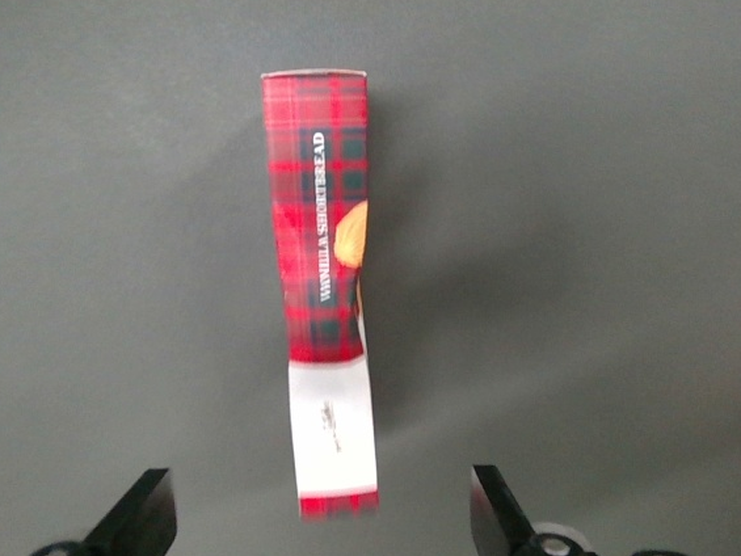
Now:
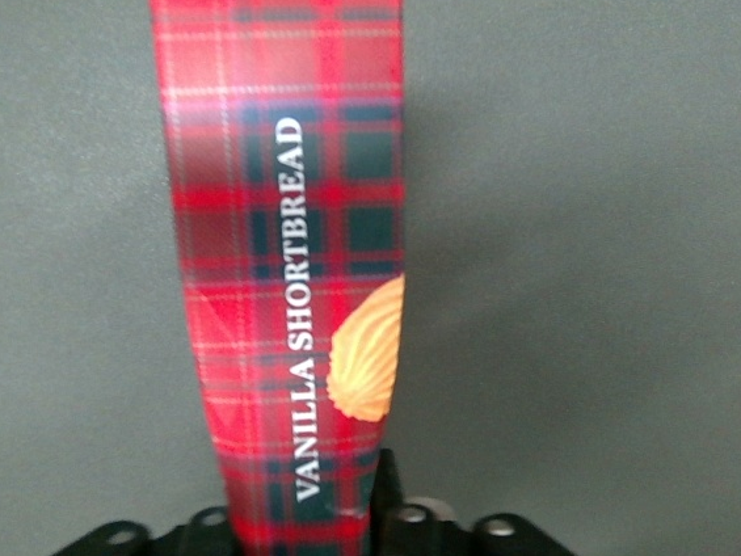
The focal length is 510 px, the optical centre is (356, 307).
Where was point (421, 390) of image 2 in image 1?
[391, 282]
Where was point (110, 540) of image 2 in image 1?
on the gripper
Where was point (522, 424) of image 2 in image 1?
[456, 304]
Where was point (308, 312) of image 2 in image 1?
[326, 216]
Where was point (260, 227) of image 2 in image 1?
[305, 180]
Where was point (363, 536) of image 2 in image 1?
[355, 325]
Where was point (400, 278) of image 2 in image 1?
[369, 203]
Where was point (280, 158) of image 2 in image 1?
[314, 150]
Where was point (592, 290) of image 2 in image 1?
[498, 217]
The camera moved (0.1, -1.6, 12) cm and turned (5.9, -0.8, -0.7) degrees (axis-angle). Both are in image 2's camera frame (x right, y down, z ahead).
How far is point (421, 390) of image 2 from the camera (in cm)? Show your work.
In image 1: (391, 282)
Lens distortion: small
Corrected for the turn = (391, 282) rotated by (-5.9, 0.8, 0.7) degrees = (398, 335)
Disparity in y = 335 - 390 = -55 px
Pixels from centre = 335 - 307 = 28 px
Depth = (focal length × move down - pixels from centre × move ahead) / disparity = (510 × (-1.6) - 28 × 12) / (-55) = (-816 - 336) / (-55) = -1152 / (-55) = 20.9 cm
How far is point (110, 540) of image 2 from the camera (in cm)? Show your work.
In image 1: it moves with the camera, so can't triangulate
Depth by eye ≈ 10.6 cm
